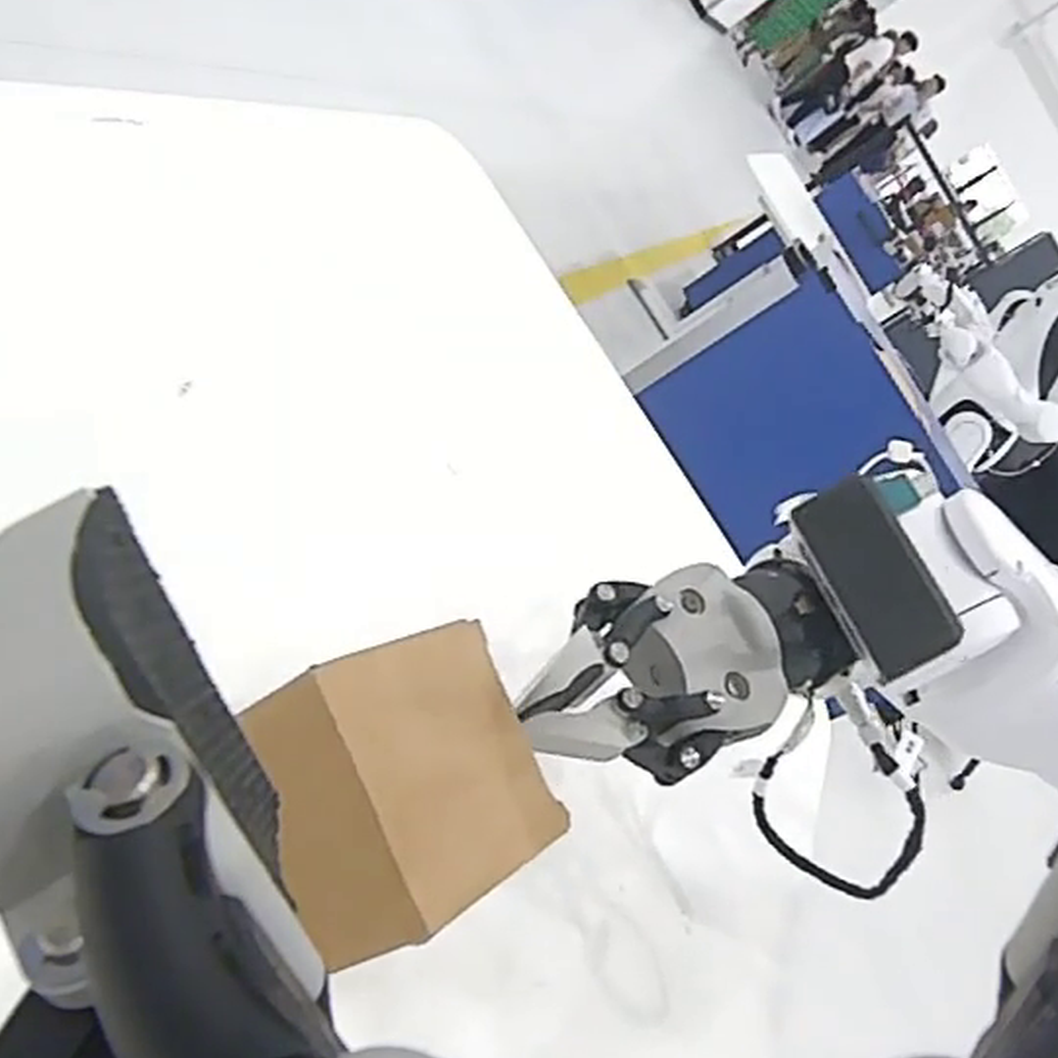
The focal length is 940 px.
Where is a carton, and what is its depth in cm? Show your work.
Position in the image: (408, 780)
Edges: (339, 659), (458, 916)
Span in the image = √((458 - 339)² + (916 - 659)²) = 283 px
Real span ≈ 8.3 cm
Distance from the camera = focal length · real span / span in the image = 940 · 8.3 / 283 = 27.6 cm
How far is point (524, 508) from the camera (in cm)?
56.2
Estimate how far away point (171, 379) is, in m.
0.380
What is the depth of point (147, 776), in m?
0.078
